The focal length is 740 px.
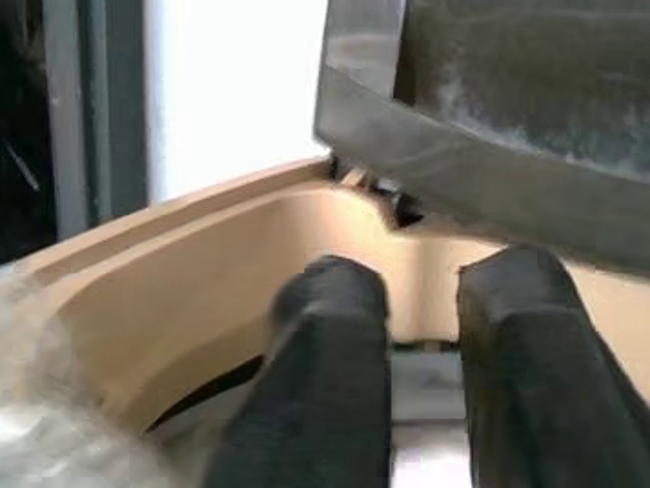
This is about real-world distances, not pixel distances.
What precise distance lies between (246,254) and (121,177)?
413 millimetres

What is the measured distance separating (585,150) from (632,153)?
0.079 ft

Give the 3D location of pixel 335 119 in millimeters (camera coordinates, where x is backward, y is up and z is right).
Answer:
(-455, 77, 7)

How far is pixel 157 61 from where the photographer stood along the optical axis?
747mm

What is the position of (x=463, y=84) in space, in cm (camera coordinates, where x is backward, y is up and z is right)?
(-41.6, 9.1, 7.8)

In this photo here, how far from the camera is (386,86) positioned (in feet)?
1.43

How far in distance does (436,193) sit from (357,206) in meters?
0.05

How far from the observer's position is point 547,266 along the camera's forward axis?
0.09 meters

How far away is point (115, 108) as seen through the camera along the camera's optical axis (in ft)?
2.50

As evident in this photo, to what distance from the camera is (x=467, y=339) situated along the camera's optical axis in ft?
0.30

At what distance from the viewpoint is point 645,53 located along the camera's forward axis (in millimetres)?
360

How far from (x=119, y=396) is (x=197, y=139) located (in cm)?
44.4

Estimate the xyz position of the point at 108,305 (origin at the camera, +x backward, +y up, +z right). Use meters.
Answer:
(-0.338, -0.027, -0.097)

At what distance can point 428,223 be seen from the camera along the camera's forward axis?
0.42 meters

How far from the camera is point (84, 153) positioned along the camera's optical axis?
778 millimetres

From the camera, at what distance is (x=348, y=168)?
17.90 inches

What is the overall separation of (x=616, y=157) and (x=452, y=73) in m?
0.10

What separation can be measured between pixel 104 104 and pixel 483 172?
48.0 centimetres
